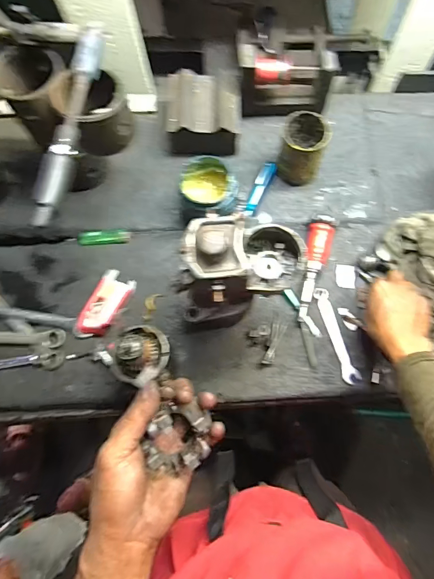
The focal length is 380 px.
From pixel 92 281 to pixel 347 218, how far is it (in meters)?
0.46

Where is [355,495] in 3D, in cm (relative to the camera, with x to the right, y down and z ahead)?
(52.0, 75.6, 145.8)

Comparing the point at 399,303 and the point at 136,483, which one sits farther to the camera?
the point at 399,303

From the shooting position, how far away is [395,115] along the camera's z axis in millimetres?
725

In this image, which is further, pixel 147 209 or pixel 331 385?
pixel 147 209

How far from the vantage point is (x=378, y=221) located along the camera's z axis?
2.240ft

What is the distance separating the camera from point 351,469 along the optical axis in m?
1.48

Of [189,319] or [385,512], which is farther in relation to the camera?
[385,512]

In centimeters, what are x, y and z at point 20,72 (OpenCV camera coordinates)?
(-27.0, -30.1, 53.4)

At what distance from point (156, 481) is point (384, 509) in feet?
4.41

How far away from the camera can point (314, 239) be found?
0.64 metres

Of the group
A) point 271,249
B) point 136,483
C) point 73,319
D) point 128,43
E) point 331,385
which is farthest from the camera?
point 128,43

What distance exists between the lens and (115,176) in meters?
0.71

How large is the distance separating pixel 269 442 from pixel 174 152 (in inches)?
43.90

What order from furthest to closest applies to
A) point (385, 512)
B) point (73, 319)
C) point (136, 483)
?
point (385, 512) → point (73, 319) → point (136, 483)

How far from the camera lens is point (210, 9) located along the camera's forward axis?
2.03m

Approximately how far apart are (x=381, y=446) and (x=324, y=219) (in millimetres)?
1099

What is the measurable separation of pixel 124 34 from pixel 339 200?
0.54m

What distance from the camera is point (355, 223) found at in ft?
2.22

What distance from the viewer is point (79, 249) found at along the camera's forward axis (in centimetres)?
70.5

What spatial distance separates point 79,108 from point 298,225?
1.291 ft

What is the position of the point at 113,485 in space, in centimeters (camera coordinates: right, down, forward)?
(-8.1, 15.6, 33.5)

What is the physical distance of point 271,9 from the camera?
1.93m
